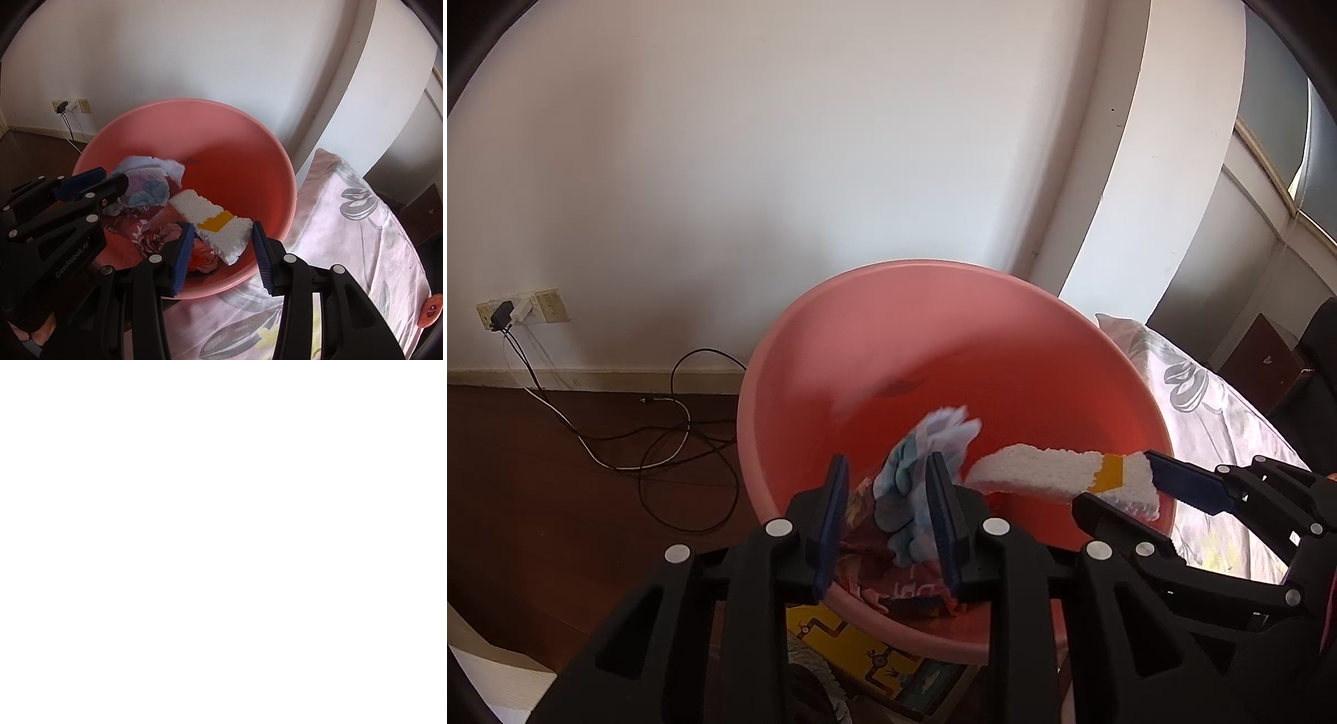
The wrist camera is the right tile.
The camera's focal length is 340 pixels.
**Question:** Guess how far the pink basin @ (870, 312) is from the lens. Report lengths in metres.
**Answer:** Roughly 0.215 metres.

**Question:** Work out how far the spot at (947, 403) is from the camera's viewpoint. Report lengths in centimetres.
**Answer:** The camera is 29.3 centimetres from the spot at (947, 403).

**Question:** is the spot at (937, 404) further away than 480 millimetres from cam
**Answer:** No

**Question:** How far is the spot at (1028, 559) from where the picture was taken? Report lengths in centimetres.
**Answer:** I'd estimate 6.3 centimetres.

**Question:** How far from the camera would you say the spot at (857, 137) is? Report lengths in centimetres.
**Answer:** About 39.6 centimetres from the camera.

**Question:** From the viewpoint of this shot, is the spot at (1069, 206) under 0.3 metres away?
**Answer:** No

